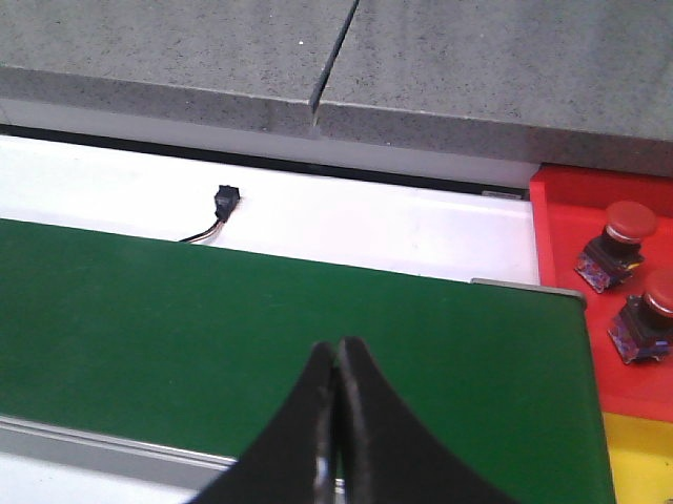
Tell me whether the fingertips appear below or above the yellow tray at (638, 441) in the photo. The fingertips appear above the yellow tray at (638, 441) in the photo.
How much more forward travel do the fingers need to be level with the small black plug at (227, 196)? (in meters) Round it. Still 0.40 meters.
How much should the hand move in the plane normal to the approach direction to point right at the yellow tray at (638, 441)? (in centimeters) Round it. Aligning the claw with the yellow tray at (638, 441) in the gripper frame takes 20 centimeters to the right and 18 centimeters down.
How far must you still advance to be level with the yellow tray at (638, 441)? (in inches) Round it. Looks like 7 inches.
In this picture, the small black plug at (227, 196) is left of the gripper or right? From what I can see, left.
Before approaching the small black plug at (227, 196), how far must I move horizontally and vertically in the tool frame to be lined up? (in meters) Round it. Move 0.11 meters to the left and 0.07 meters down.
